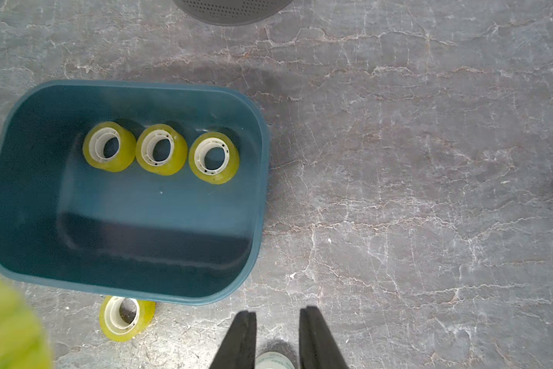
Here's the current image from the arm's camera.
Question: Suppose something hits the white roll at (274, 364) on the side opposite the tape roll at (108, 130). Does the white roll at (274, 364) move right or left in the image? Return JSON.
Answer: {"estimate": "left"}

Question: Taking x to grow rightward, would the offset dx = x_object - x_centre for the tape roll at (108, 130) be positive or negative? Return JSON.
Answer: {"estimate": "negative"}

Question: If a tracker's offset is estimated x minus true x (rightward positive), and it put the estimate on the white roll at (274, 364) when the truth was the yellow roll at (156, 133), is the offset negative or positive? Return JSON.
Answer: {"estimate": "positive"}

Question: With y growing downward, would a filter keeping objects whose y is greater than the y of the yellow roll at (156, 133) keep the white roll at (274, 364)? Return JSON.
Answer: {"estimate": "yes"}

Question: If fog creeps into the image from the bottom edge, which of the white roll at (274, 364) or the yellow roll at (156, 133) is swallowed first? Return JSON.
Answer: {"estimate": "the white roll"}

